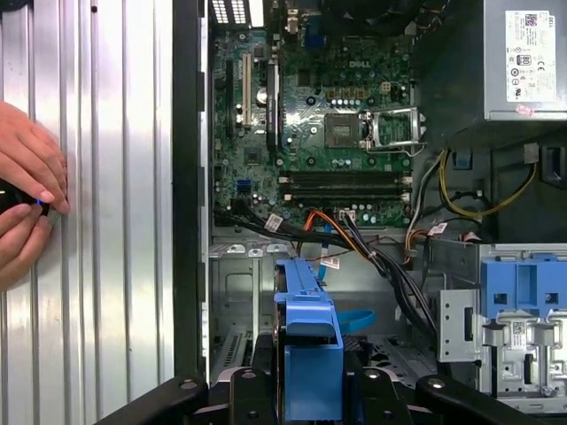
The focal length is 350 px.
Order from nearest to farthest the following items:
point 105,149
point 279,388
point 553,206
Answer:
1. point 279,388
2. point 553,206
3. point 105,149

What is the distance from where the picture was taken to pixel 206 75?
285 millimetres

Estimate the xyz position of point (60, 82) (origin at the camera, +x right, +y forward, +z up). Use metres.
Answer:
(-0.284, 0.448, 0.172)

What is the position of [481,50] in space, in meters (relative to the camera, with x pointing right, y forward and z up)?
(0.172, 0.300, 0.143)

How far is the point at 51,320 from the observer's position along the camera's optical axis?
1.463ft

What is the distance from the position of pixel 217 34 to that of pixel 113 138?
7.28 inches

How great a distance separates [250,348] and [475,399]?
0.33 meters

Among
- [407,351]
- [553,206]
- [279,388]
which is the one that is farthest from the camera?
[407,351]

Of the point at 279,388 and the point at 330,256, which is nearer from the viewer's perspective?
the point at 279,388

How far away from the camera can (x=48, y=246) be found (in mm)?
446

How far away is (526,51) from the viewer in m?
0.30

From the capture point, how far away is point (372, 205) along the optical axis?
1.408 feet

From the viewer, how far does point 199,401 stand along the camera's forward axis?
10.3 centimetres

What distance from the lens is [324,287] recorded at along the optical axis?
0.45 meters

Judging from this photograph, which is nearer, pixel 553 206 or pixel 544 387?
pixel 544 387

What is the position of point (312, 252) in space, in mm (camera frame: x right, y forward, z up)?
(34, 391, -40)

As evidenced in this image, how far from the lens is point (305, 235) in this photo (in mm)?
369

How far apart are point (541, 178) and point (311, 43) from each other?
290 millimetres

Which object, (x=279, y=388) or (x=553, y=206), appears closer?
(x=279, y=388)

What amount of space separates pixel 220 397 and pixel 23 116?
46.5 centimetres

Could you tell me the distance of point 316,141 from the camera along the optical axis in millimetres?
434

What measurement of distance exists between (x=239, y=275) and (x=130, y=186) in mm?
180

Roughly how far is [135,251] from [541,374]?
442 millimetres
